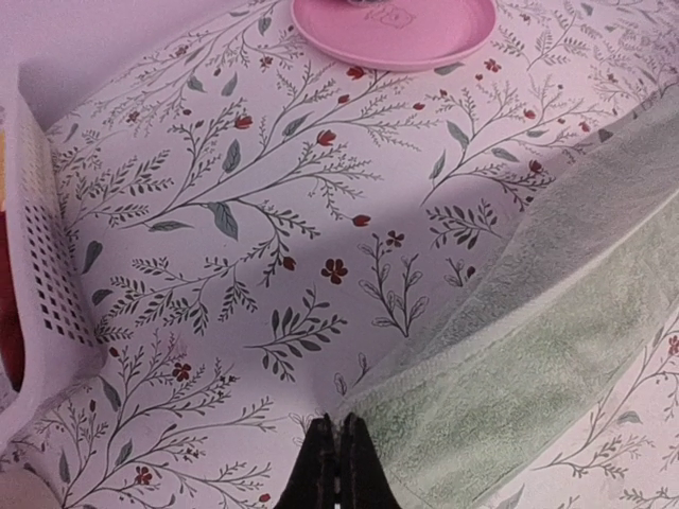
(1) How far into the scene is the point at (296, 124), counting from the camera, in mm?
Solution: In camera coordinates, the point at (296, 124) has a depth of 277 mm.
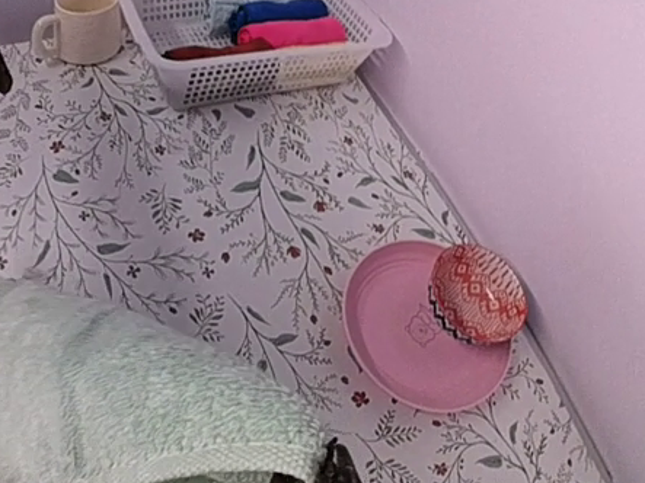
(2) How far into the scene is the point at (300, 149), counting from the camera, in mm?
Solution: In camera coordinates, the point at (300, 149) has a depth of 624 mm.
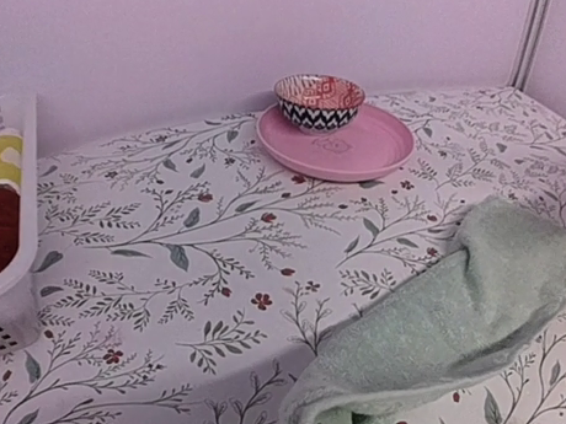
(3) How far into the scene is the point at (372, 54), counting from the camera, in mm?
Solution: In camera coordinates, the point at (372, 54) has a depth of 647 mm.
